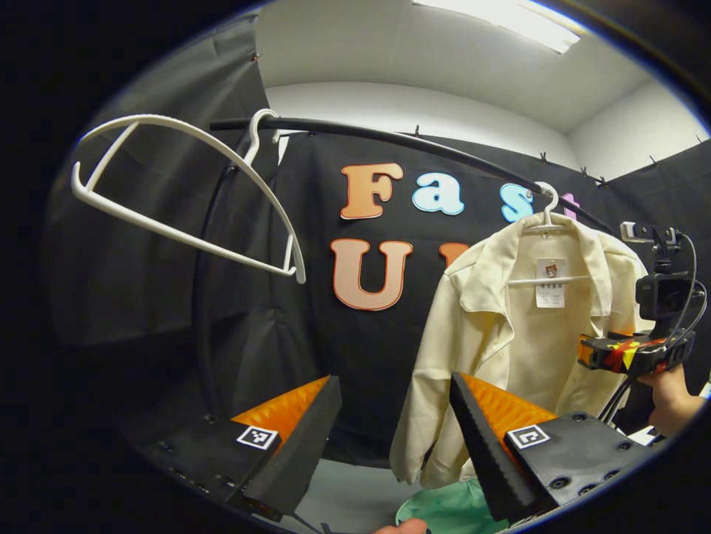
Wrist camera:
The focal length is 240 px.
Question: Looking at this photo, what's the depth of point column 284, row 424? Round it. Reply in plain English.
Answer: The range from the camera to point column 284, row 424 is 8 cm.

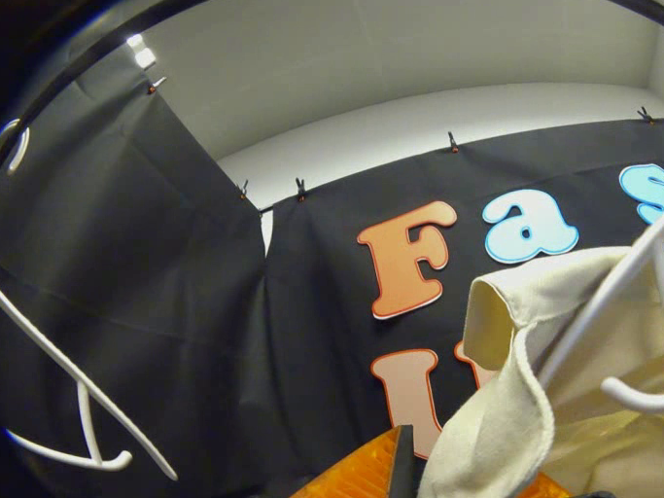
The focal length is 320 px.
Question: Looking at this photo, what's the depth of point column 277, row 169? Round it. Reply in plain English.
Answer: The range from the camera to point column 277, row 169 is 175 cm.

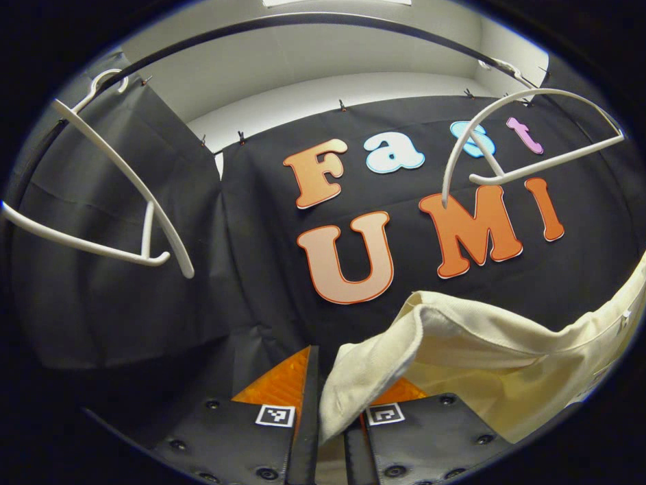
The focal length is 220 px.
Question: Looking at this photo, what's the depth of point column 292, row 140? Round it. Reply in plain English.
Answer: The range from the camera to point column 292, row 140 is 94 cm.

